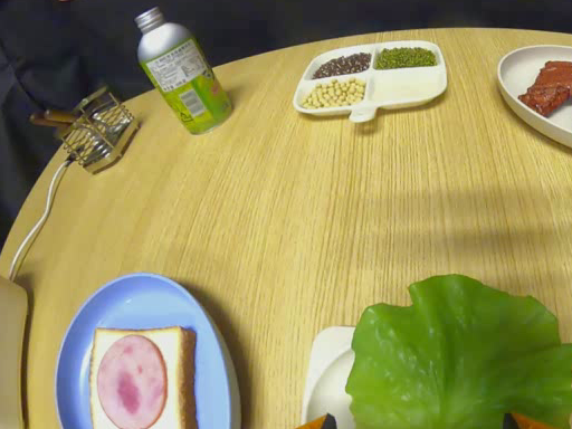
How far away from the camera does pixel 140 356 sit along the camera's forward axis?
236mm

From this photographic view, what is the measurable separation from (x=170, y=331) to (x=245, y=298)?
0.206ft

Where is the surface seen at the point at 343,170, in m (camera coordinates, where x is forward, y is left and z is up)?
(0.308, -0.047, 0.043)

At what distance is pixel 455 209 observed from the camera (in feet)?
0.787

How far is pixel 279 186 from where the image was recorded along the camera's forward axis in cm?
32.6

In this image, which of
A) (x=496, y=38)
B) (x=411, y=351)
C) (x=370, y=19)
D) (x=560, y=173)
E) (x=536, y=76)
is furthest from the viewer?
(x=370, y=19)

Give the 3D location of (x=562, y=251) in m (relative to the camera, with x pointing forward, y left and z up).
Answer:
(0.186, -0.175, -0.022)

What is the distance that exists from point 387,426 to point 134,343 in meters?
0.198

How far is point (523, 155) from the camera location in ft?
0.808

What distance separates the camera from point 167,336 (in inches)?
9.43

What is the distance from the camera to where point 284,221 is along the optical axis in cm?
29.7

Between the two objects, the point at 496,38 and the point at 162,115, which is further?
the point at 162,115

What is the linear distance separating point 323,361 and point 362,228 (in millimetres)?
113

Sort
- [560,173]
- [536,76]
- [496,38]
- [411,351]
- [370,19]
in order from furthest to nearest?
[370,19] > [496,38] > [536,76] > [560,173] > [411,351]

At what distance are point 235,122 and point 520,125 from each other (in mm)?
314

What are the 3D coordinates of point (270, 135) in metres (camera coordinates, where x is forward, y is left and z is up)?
(0.385, 0.020, 0.095)

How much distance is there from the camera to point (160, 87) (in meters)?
0.382

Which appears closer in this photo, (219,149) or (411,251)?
(411,251)

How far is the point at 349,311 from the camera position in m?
0.224

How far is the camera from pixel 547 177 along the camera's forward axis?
225 mm

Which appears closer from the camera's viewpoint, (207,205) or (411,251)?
(411,251)

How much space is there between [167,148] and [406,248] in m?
0.361

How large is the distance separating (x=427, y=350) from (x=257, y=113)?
14.73 inches
